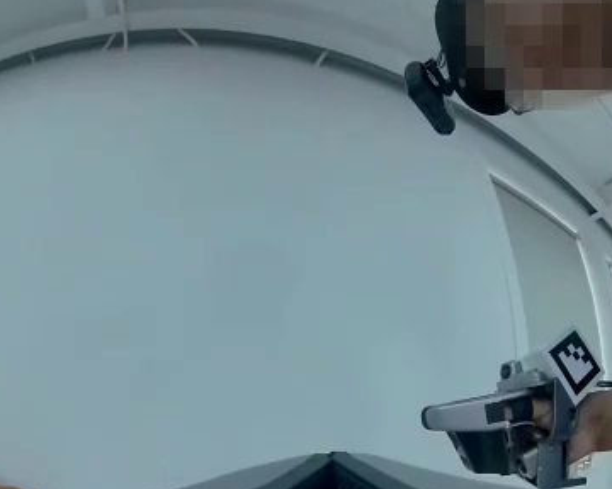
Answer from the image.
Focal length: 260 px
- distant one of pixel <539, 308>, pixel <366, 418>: Pixel <539, 308>.
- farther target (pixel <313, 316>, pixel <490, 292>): Pixel <490, 292>.
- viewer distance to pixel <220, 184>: 75.7 cm.
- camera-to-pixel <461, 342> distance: 66.9 cm.
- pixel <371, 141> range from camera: 103.4 cm.
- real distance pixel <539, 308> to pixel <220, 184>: 159.1 cm.
